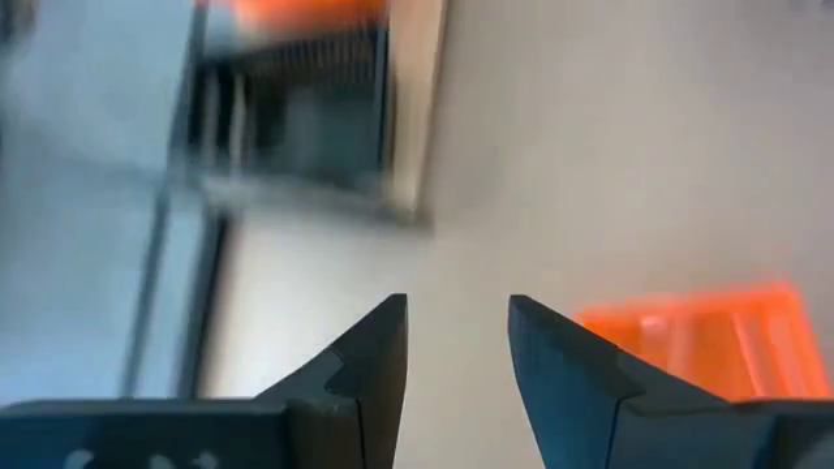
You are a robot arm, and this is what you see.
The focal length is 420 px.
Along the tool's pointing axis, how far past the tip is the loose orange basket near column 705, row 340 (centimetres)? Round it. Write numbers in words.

Sixteen centimetres.

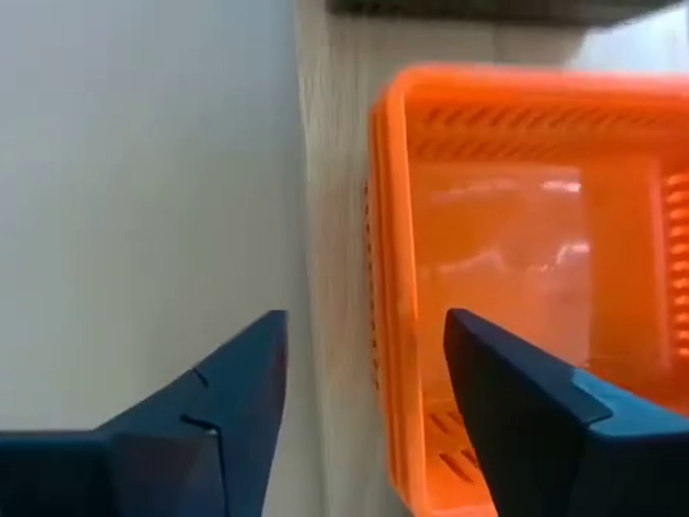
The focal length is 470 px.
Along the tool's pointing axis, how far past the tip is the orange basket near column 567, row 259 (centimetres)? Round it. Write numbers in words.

Eleven centimetres.

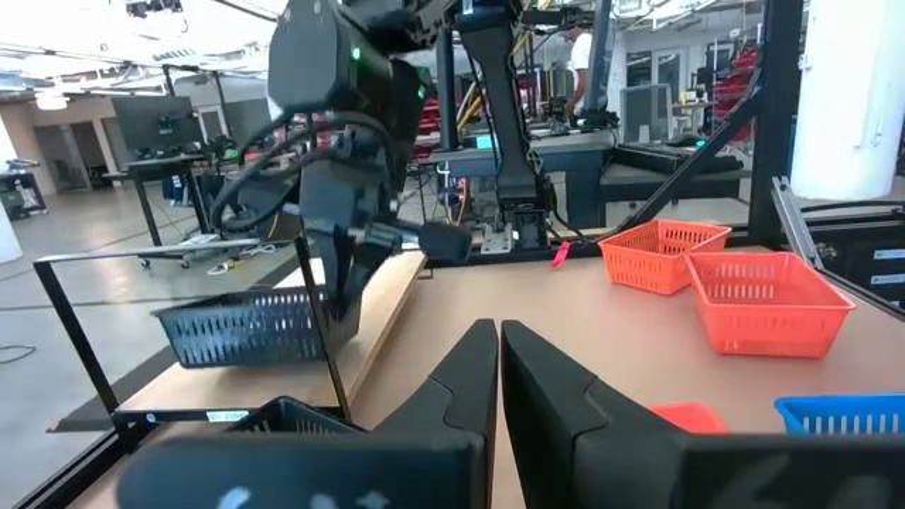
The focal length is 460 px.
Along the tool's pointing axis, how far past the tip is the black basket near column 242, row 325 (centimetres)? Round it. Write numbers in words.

Twenty-three centimetres.

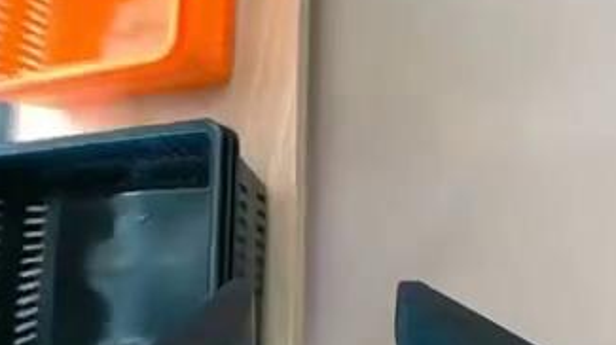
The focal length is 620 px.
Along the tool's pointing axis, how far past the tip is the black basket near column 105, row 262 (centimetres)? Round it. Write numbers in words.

Twenty-one centimetres.

